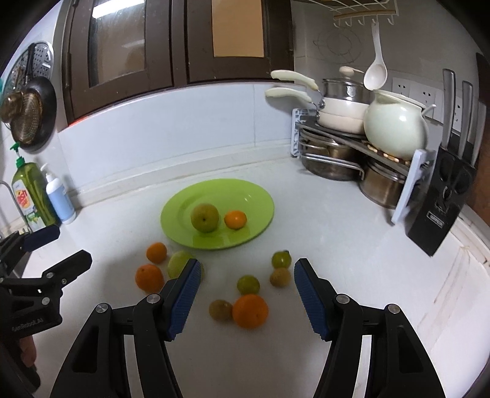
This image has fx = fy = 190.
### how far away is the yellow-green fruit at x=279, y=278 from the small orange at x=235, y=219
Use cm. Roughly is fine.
Roughly 13 centimetres.

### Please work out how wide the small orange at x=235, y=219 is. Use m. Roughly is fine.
roughly 0.04 metres

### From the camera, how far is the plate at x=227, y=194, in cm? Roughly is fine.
The plate at x=227, y=194 sits about 42 centimetres away.

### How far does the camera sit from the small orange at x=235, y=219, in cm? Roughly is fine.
It's roughly 31 centimetres from the lens.

